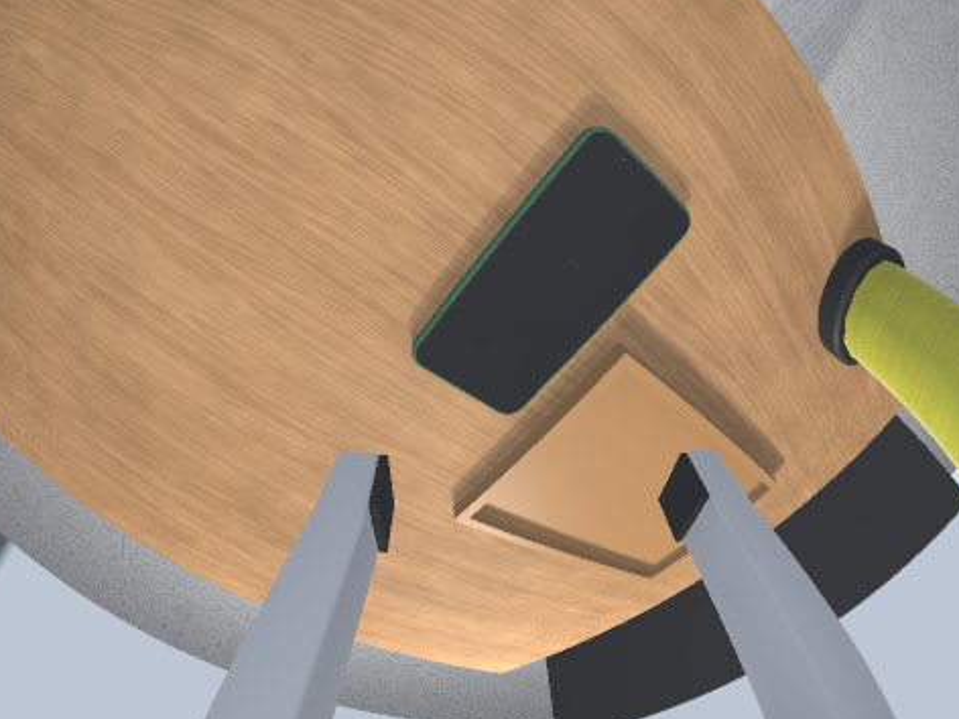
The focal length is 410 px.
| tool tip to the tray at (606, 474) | 18.5 cm |
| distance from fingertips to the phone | 11.2 cm |
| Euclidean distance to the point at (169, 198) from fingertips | 21.0 cm |
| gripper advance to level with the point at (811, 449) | 12.2 cm |
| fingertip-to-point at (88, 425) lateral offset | left 32.7 cm |
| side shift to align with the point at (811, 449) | right 29.0 cm |
